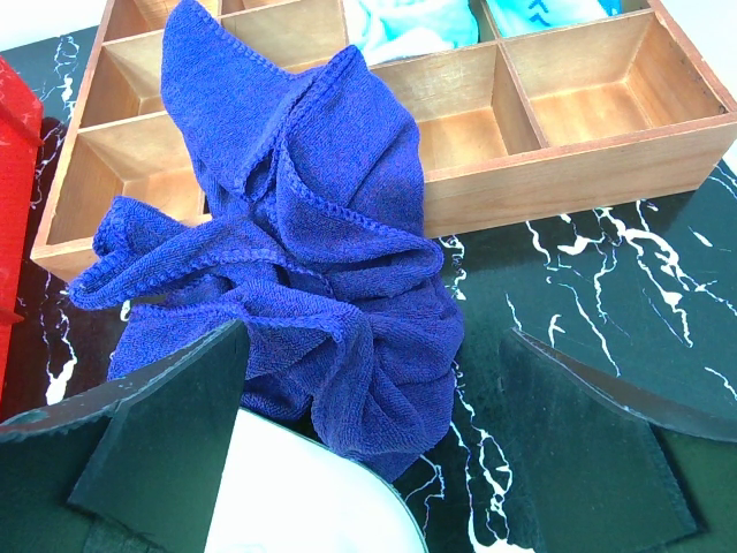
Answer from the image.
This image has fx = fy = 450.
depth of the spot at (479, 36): 27 cm
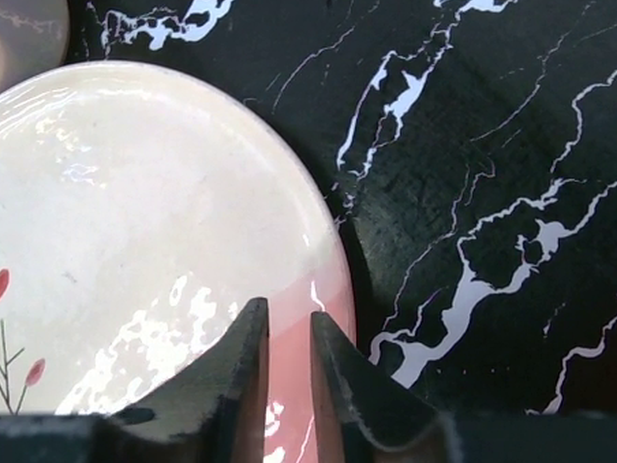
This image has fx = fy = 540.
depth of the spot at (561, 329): 16 cm
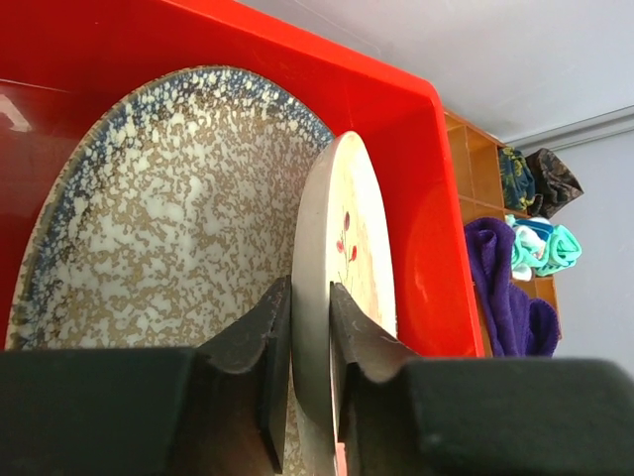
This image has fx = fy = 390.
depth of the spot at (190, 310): 16 cm
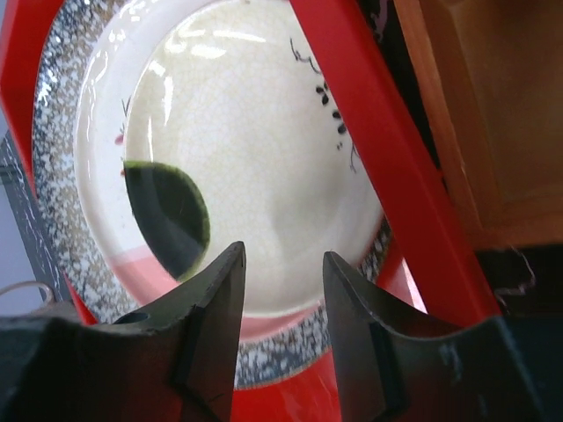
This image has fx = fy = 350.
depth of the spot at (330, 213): 16 cm
